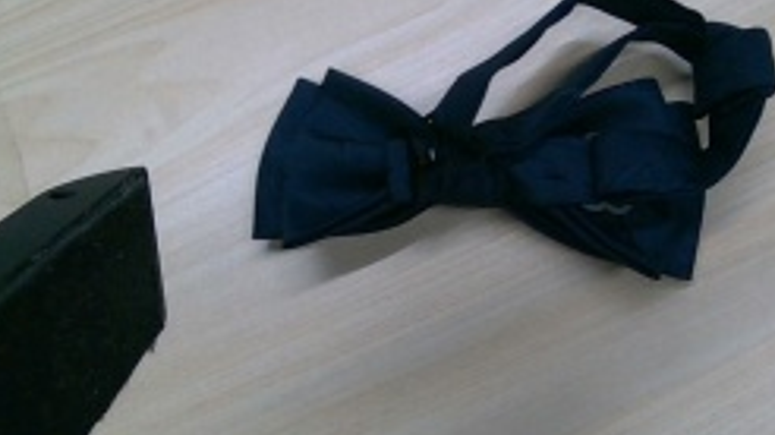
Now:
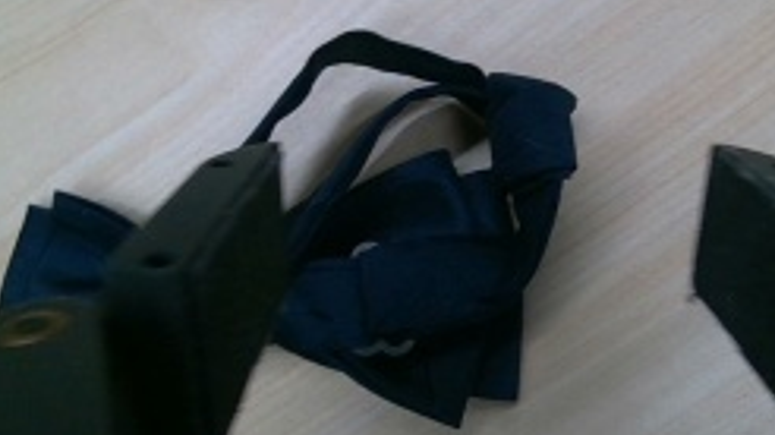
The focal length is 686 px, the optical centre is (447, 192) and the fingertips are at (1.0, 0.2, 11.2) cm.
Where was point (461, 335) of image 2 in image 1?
[659, 216]
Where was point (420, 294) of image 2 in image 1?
[642, 170]
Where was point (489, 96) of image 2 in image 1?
[706, 37]
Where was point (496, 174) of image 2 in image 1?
[700, 98]
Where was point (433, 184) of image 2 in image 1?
[641, 104]
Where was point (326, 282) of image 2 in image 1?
[563, 153]
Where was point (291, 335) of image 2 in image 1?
[526, 190]
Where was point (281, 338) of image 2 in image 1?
[512, 195]
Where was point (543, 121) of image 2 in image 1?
[752, 53]
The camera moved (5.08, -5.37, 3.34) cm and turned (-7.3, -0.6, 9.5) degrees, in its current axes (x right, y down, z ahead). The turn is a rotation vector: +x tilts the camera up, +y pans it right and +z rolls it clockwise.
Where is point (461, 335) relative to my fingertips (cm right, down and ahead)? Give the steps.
In image 1: (659, 216)
Lens distortion: small
Without the rotation = (659, 216) rotated by (7.3, 0.6, -9.5) degrees = (662, 92)
Parallax in y = 92 - 335 = -243 px
Pixels from centre = 92 - 192 = -100 px
Depth = (focal length · move down - pixels from centre · move ahead) / parallax = (686 · (-5.37) - (-100) · 3.34) / (-243) = (-3683.82 - (-334)) / (-243) = -3349.82 / (-243) = 13.8 cm
Right of the camera = (x - centre x) · depth / focal length = (461 - 447) · 13.8 / 686 = 0.3 cm
Down from the camera = (y - centre y) · depth / focal length = (335 - 192) · 13.8 / 686 = 2.9 cm
Offset = (right, down, depth) - fingertips = (0.3, 2.9, 13.8) - (1.0, 0.2, 11.2) = (-0.7, 2.7, 2.6) cm
Between the fingers? no
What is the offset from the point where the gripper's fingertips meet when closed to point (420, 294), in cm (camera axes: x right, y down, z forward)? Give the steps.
In image 1: (642, 170)
Lens distortion: small
Without the rotation = (642, 170) rotated by (7.3, 0.6, -9.5) degrees = (639, 49)
Parallax in y = 49 - 294 = -245 px
Pixels from centre = 49 - 192 = -143 px
Depth = (focal length · move down - pixels from centre · move ahead) / parallax = (686 · (-5.37) - (-143) · 3.34) / (-245) = (-3683.82 - (-477.62)) / (-245) = -3206.2 / (-245) = 13.1 cm
Right of the camera = (x - centre x) · depth / focal length = (420 - 447) · 13.1 / 686 = -0.5 cm
Down from the camera = (y - centre y) · depth / focal length = (294 - 192) · 13.1 / 686 = 1.9 cm
Offset = (right, down, depth) - fingertips = (-0.5, 1.9, 13.1) - (1.0, 0.2, 11.2) = (-1.5, 1.7, 1.9) cm
Between the fingers? no
